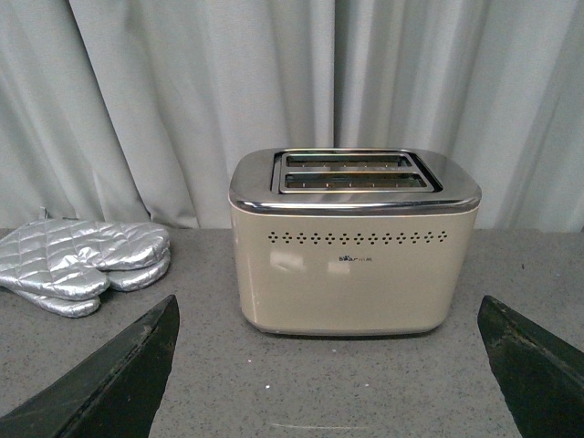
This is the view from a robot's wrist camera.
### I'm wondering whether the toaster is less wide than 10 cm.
No.

